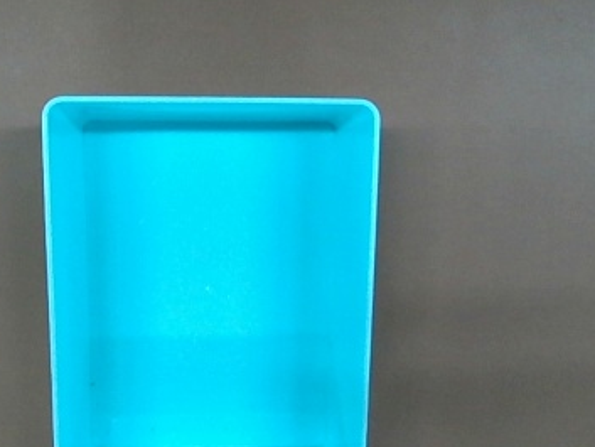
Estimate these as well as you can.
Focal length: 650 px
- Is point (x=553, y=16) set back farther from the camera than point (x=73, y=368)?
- Yes.
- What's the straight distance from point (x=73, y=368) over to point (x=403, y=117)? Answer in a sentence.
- Measured point to point, point (x=73, y=368) and point (x=403, y=117) are 35.0 centimeters apart.
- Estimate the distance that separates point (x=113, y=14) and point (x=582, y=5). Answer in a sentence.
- Point (x=582, y=5) lies at a distance from point (x=113, y=14) of about 40.1 centimeters.
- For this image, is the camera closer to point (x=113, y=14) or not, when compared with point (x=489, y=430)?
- Yes.
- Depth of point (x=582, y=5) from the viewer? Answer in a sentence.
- The distance from the camera to point (x=582, y=5) is 59.9 centimeters.
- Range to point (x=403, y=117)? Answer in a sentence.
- The image puts point (x=403, y=117) at a depth of 58.6 centimeters.
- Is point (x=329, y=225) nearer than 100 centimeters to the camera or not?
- Yes.
